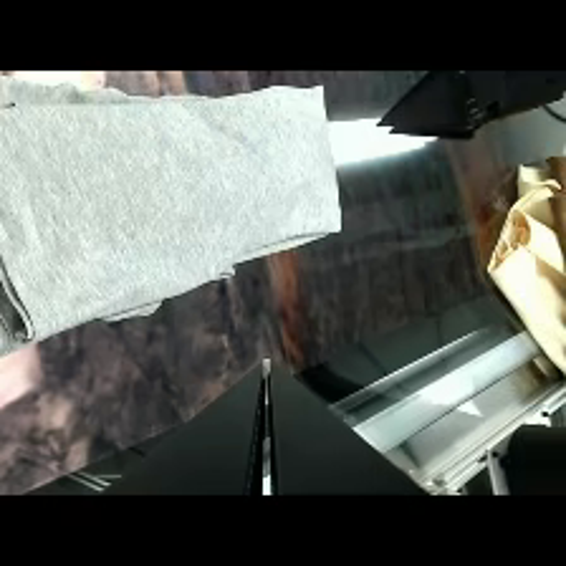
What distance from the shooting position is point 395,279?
2.154 feet

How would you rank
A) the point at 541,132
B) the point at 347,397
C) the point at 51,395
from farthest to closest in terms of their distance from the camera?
1. the point at 541,132
2. the point at 347,397
3. the point at 51,395

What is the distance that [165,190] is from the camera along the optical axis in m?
0.471

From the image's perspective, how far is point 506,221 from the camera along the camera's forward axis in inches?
31.09

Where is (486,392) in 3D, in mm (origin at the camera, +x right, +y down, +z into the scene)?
(273, 123, 744)

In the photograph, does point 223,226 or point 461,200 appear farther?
point 461,200

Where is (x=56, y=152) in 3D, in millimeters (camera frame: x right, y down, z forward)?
(-144, -98, 423)

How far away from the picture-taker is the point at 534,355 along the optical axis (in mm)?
821

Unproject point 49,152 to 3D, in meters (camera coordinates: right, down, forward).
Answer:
(-0.148, -0.097, 0.419)

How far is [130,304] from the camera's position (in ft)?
1.477

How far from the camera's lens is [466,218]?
0.750 metres

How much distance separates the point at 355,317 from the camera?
612mm

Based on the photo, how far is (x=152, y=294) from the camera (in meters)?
0.462

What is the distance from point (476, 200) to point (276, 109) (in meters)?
0.341

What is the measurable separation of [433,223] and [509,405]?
0.871 feet

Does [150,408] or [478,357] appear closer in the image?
[150,408]

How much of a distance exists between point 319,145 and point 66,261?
0.274 m

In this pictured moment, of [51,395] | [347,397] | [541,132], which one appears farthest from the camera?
[541,132]

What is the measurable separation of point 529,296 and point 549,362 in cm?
12.1

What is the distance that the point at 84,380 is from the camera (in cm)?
43.7

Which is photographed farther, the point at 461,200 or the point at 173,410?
the point at 461,200

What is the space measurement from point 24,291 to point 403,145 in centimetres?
45.5

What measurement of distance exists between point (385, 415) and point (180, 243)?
29.1 cm
